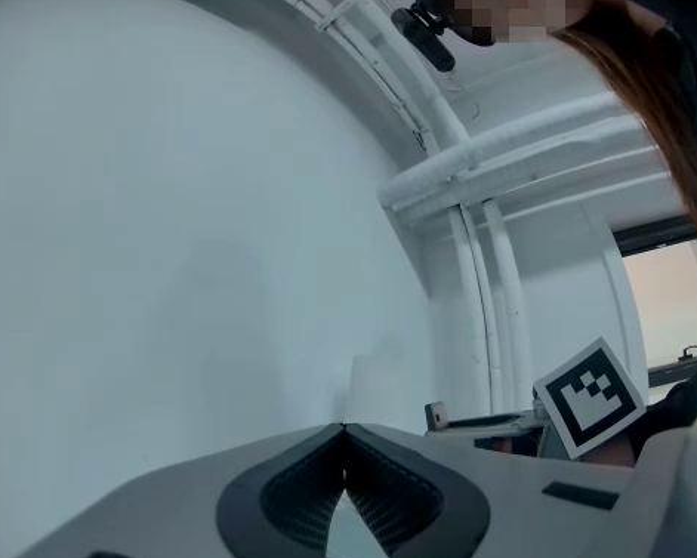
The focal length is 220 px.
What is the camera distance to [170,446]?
0.259 meters

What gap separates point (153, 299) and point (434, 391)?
1293mm

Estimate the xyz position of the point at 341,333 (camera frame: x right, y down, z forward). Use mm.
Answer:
(-23, 170, 679)

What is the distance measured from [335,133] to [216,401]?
1191 millimetres

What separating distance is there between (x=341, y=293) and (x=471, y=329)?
65.4cm

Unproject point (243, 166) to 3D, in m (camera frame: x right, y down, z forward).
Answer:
(-0.288, -0.324, 0.575)

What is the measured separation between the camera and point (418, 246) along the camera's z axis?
1.424 metres

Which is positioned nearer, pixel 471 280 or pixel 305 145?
pixel 305 145

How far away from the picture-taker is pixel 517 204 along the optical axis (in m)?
1.161

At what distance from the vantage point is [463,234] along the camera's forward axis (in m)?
1.113

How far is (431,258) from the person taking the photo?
1445 mm

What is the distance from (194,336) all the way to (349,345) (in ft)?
1.504

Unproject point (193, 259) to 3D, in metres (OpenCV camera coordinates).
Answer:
(-0.321, -0.050, 0.411)

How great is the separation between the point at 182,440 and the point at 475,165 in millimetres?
1348

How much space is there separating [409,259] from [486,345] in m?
0.606

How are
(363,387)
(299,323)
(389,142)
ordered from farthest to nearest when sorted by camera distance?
(389,142) > (299,323) > (363,387)

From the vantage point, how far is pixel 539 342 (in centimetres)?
87.5

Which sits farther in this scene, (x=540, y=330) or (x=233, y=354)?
(x=540, y=330)

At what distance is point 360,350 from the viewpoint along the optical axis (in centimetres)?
72.4

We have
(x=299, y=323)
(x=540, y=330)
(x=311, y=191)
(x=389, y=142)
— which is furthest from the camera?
(x=389, y=142)

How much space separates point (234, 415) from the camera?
0.370 m

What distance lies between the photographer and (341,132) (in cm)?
109.3

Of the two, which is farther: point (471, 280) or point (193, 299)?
point (471, 280)
